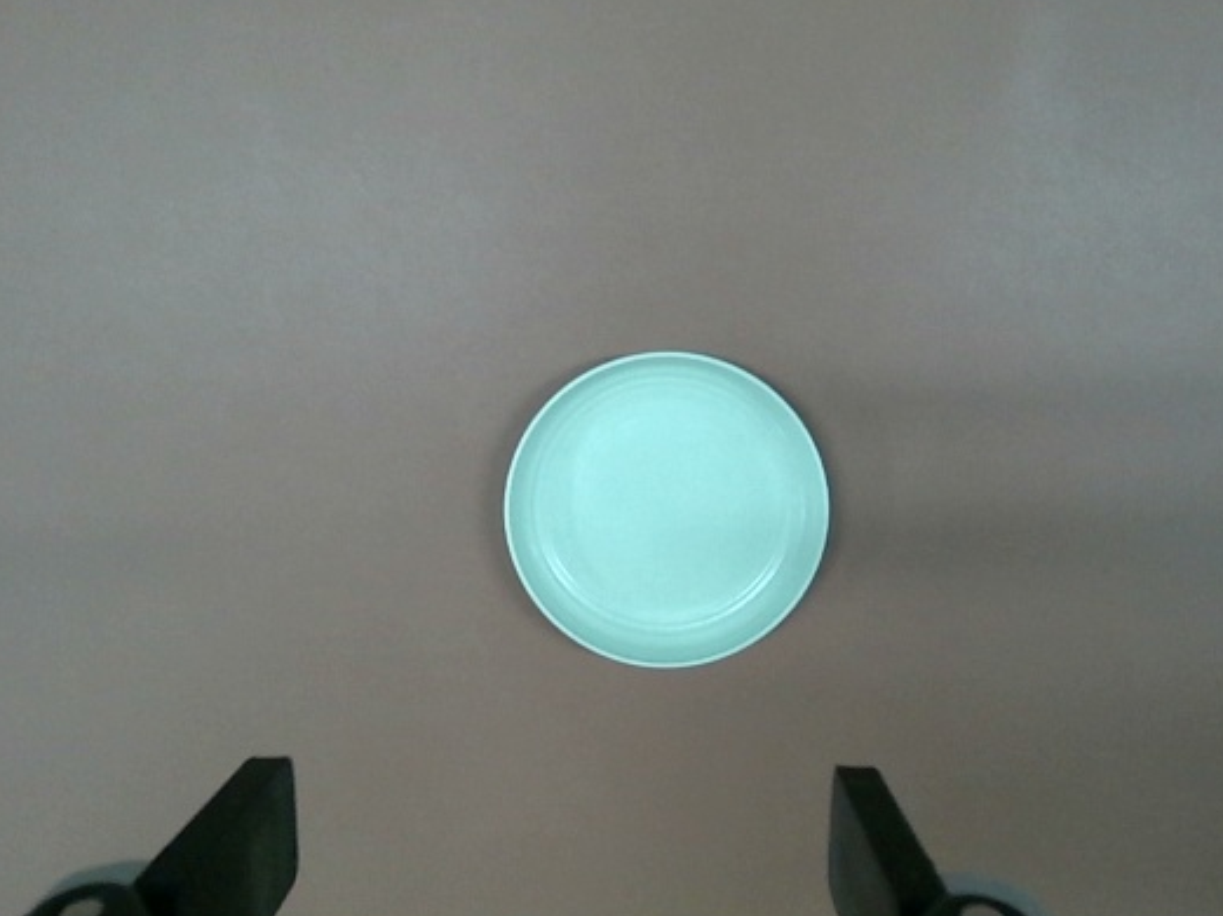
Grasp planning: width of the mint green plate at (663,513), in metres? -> about 0.203 m
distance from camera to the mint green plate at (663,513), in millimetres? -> about 588 mm
